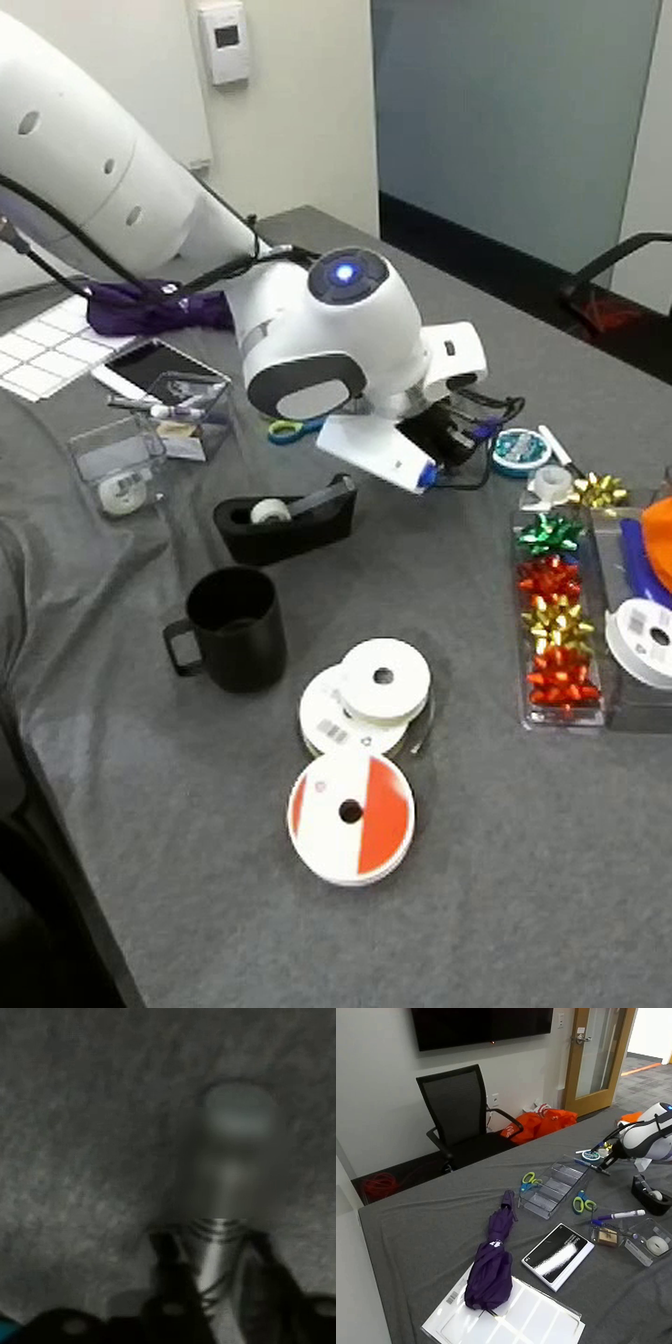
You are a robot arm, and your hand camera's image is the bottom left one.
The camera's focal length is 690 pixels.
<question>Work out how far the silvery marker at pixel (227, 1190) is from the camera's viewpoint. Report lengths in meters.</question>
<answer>Approximately 0.159m</answer>
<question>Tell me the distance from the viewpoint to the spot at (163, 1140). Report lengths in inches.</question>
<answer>Approximately 6.0in</answer>
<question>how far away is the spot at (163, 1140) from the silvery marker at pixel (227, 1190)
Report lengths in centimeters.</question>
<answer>Approximately 2.0cm</answer>
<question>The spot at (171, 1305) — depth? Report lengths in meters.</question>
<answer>Approximately 0.129m</answer>
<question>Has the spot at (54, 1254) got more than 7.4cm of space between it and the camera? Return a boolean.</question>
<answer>True</answer>
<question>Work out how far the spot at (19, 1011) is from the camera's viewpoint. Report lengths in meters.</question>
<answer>Approximately 0.127m</answer>
